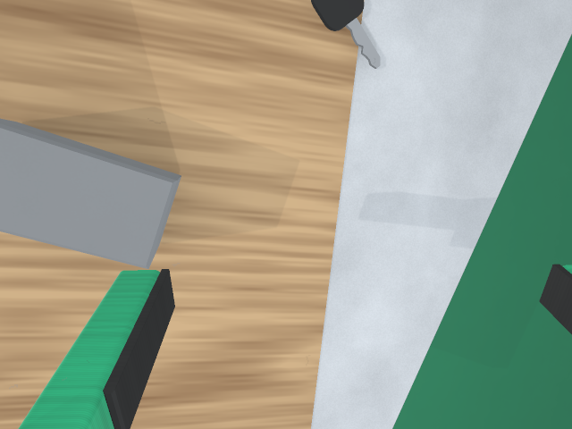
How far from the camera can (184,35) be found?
157 millimetres

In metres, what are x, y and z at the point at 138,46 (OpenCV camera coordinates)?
(-0.060, -0.069, 0.154)

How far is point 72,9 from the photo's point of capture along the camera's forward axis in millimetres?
147

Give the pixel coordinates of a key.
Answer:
(348,19)

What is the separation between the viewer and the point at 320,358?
0.638ft

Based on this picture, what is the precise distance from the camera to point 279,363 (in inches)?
7.43

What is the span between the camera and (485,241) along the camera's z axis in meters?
0.983

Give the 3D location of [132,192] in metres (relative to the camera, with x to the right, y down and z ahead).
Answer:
(-0.051, -0.007, 0.124)

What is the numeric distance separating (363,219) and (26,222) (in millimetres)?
140

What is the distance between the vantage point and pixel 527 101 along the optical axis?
200mm

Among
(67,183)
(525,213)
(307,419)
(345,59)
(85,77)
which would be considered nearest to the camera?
(67,183)

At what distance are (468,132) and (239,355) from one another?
16.2 cm

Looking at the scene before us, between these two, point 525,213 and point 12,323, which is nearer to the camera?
point 12,323

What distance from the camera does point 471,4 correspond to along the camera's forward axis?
18.5 centimetres

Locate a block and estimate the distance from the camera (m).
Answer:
(81,196), 0.121 m

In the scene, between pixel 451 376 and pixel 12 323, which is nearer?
pixel 12 323

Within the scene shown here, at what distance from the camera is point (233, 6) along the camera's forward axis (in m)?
0.160

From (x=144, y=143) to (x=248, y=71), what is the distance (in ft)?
0.179

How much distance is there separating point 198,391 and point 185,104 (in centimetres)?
13.4
